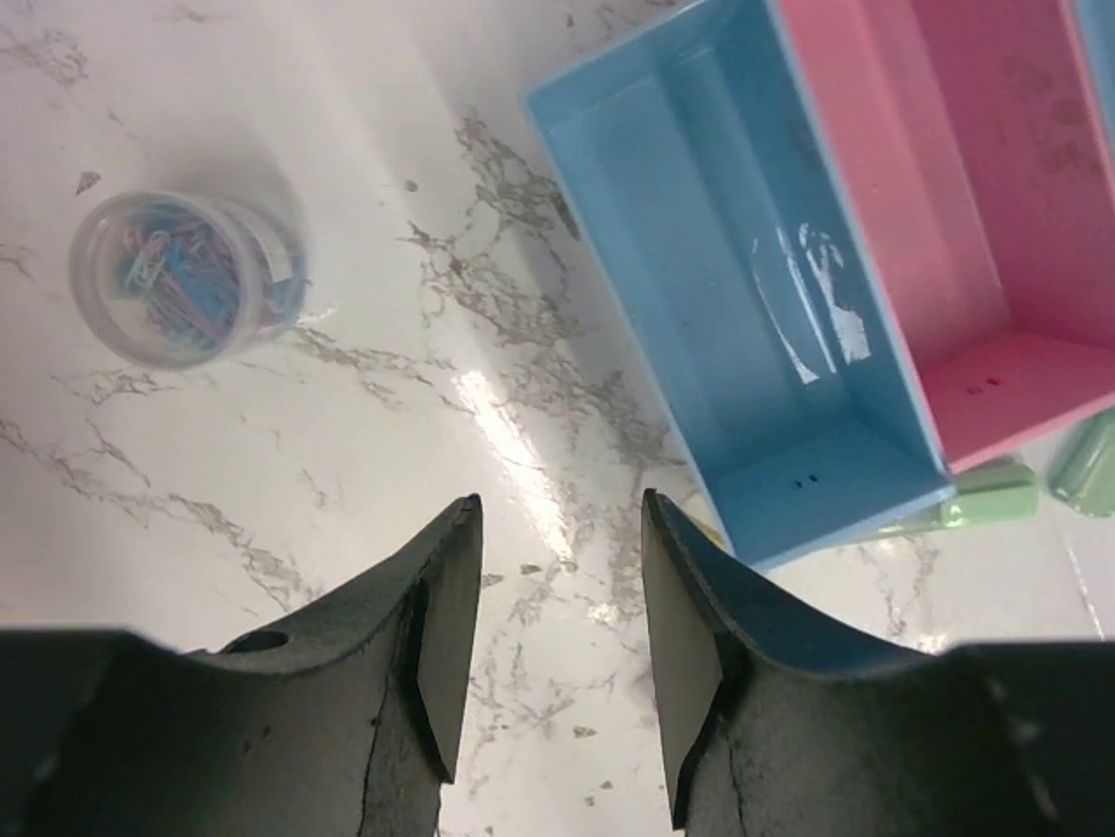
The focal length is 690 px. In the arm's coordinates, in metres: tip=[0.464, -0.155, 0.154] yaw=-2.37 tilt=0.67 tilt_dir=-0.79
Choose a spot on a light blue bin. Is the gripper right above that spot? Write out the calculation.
Light blue bin: pixel (690, 164)
Where the gripper would land: (568, 393)
Gap right in the picture: about 0.048 m
Gap up in the picture: about 0.090 m
Picture right, in the arm's axes = (cos(yaw), sin(yaw)) = (cos(-2.37), sin(-2.37)) = (-0.717, -0.697)
Picture up, in the arm's axes = (-sin(yaw), cos(yaw)) = (0.697, -0.717)
Move = gap right * picture right + gap up * picture up = 0.048 * (-0.717, -0.697) + 0.090 * (0.697, -0.717) = (0.028, -0.098) m
Target = tip + move = (0.464, -0.155) + (0.028, -0.098) = (0.492, -0.253) m
Distance to move = sqrt(0.028^2 + (-0.098)^2) = 0.102 m
Lined up (within 0.02 m)? 0.102 >= 0.02, so no
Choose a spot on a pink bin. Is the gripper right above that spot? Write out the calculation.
Pink bin: pixel (962, 129)
Where the gripper would land: (568, 393)
Gap right in the picture: about 0.150 m
Gap up in the picture: about 0.102 m
Picture right, in the arm's axes = (cos(yaw), sin(yaw)) = (cos(-2.37), sin(-2.37)) = (-0.717, -0.697)
Picture up, in the arm's axes = (-sin(yaw), cos(yaw)) = (0.697, -0.717)
Move = gap right * picture right + gap up * picture up = 0.150 * (-0.717, -0.697) + 0.102 * (0.697, -0.717) = (-0.036, -0.178) m
Target = tip + move = (0.464, -0.155) + (-0.036, -0.178) = (0.428, -0.333) m
Distance to move = sqrt((-0.036)^2 + (-0.178)^2) = 0.182 m
Lined up (within 0.02 m)? 0.182 >= 0.02, so no
